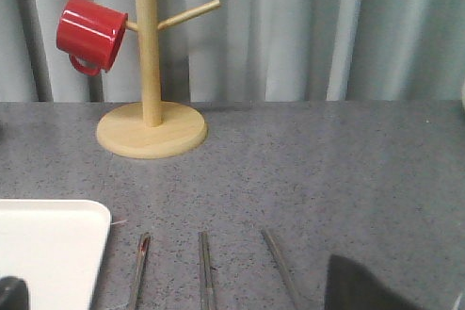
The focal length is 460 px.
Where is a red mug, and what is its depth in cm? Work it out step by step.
Pixel: (91, 29)
Edges: (57, 26), (119, 48)
Apparent span = sqrt((119 - 57)^2 + (48 - 26)^2) = 66 px
Physical span: about 7.5 cm
Distance from the camera = focal length * physical span / apparent span = 460 * 7.5 / 66 = 52.3 cm
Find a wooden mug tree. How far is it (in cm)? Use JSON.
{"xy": [152, 128], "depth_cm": 61.7}
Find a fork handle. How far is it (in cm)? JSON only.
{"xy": [143, 242], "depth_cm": 44.3}
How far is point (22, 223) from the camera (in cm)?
46.9
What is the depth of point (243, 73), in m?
0.708
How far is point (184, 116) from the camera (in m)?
0.643
